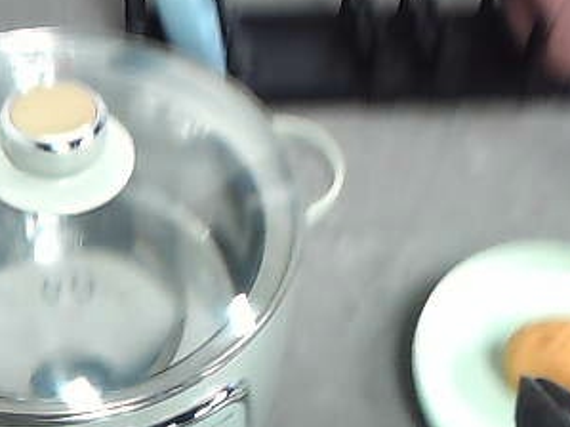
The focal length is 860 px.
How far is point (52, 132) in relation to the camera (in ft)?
1.191

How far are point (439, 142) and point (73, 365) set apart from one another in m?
0.352

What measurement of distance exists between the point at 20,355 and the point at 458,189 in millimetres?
346

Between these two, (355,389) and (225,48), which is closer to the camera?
(355,389)

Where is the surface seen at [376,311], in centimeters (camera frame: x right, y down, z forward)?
(5.9, 6.4, 57.0)

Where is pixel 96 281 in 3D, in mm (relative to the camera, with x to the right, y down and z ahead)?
(-112, 40, 507)

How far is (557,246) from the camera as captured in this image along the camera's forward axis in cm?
63.0

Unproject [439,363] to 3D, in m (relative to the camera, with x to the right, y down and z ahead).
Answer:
(0.094, 0.091, 0.539)

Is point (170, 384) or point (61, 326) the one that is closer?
point (170, 384)

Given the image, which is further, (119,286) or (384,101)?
(384,101)

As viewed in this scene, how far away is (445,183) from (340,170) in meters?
0.206

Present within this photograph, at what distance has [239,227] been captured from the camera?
1.545ft

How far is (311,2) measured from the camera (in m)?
0.766

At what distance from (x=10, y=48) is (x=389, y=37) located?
0.347 meters

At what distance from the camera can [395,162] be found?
66.6 centimetres

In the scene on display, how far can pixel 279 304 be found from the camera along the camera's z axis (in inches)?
15.53

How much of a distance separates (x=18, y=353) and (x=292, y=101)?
0.315 m

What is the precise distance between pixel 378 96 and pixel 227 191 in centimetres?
25.6

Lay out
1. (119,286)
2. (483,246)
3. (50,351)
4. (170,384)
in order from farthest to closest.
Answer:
(483,246), (119,286), (50,351), (170,384)

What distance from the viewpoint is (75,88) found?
381 millimetres

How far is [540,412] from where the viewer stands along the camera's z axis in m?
0.115

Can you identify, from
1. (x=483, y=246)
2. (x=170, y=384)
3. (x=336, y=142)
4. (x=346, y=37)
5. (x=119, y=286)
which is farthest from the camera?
(x=346, y=37)

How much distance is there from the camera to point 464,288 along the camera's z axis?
1.878 ft
